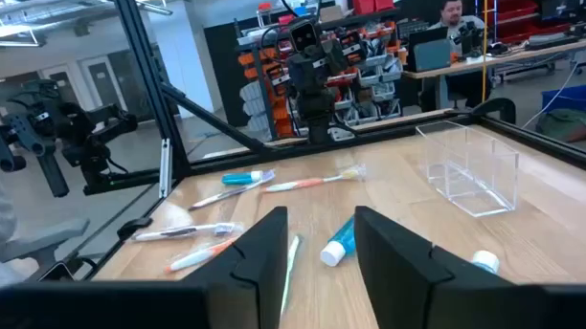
Pixel (416,120): more than 100 centimeters from the lens or not? (yes/no)
No.
Where along the depth axis is the holder at (466,170), counting from the camera in cm? Just the number.
51.1
Length of the straight line joining the holder at (466,170) and pixel (456,186) in cm? Just the number.
5.9
How do pixel (225,158) and pixel (283,186) compare, which is closer to the camera?
pixel (283,186)
